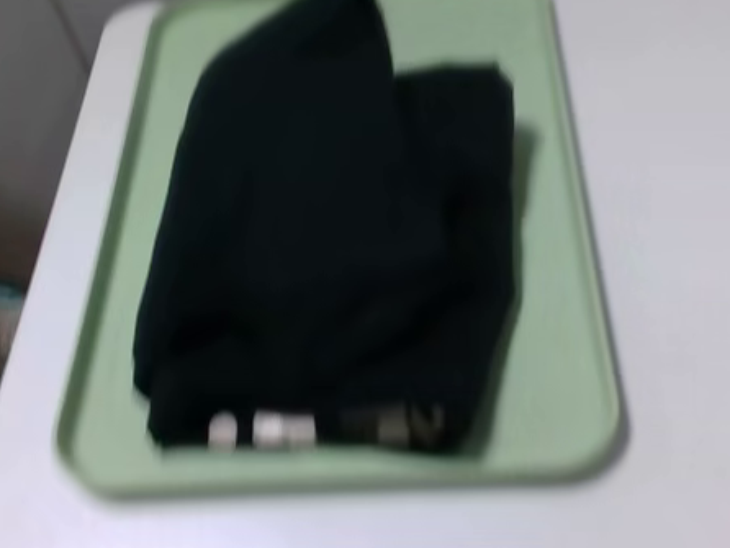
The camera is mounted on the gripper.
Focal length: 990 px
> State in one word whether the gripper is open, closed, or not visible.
Unseen
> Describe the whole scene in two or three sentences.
A folded black cloth item, possibly a garment, lies on a light green tray with rounded corners. Some pale, blurry markings show along its lower edge. The tray rests on a white surface, with a darker area visible at the left edge of the photo.
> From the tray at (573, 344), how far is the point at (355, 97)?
16.8 cm
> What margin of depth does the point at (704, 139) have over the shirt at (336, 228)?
7.6 cm
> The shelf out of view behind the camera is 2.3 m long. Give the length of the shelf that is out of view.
2.3 m
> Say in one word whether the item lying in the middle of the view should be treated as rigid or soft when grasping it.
Soft
